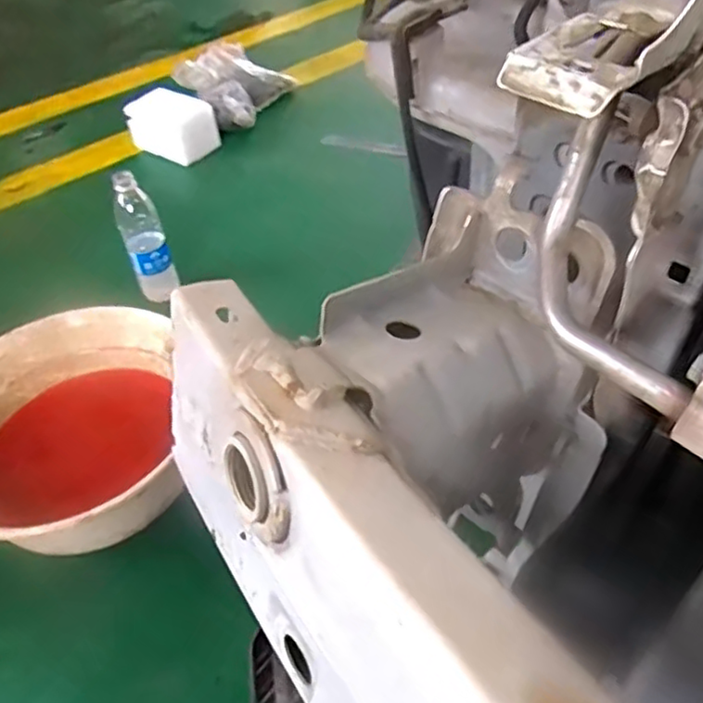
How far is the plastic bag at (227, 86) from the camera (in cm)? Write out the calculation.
Edge pixels: (186, 60), (250, 128)
Physical size ≈ 22.8 cm
Size in pixels = √((250 − 186)² + (128 − 60)²) = 93 px
Focal length ≈ 660 px
Depth = focal length × physical size ÷ size in pixels = 660 × 22.8 ÷ 93 = 161.8 cm
